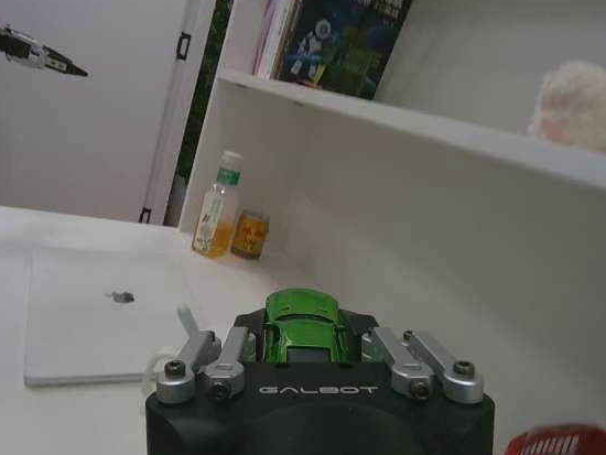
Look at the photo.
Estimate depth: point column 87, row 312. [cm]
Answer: 51.2 cm.
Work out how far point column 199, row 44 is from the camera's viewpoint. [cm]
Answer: 220.1 cm.
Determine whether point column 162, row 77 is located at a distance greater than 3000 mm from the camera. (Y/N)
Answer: N.
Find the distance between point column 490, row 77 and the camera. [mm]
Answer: 604 mm.
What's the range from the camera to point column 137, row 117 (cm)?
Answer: 222.6 cm.
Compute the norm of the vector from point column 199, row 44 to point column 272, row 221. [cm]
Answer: 158.2 cm.
